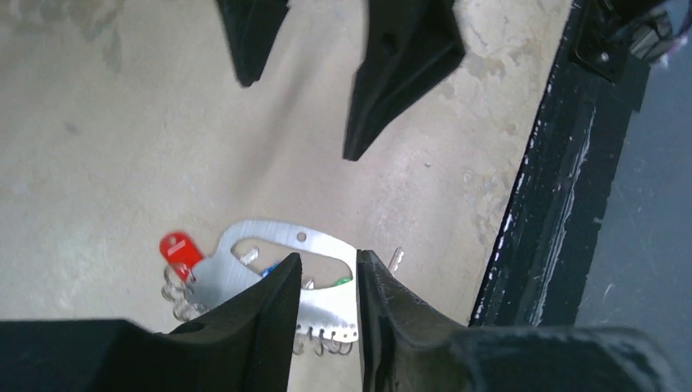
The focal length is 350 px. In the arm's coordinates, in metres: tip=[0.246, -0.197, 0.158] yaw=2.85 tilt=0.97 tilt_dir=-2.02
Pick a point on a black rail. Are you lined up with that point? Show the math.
Black rail: at (555, 204)
Where the gripper would land if lowered vertically: (296, 247)
Offset right in the picture ≈ 0.270 m
Offset up in the picture ≈ 0.047 m
Picture right, in the arm's axes = (cos(yaw), sin(yaw)) = (cos(2.85), sin(2.85)) = (-0.958, 0.287)
Picture up, in the arm's axes = (-sin(yaw), cos(yaw)) = (-0.287, -0.958)
Move = offset right × picture right + offset up × picture up = 0.270 × (-0.958, 0.287) + 0.047 × (-0.287, -0.958) = (-0.272, 0.032) m
Target = tip + move = (0.246, -0.197) + (-0.272, 0.032) = (-0.026, -0.165) m
Length of the move = √((-0.272)² + 0.032²) = 0.274 m
Lined up (within 0.02 m)? 0.274 ≥ 0.02, so no
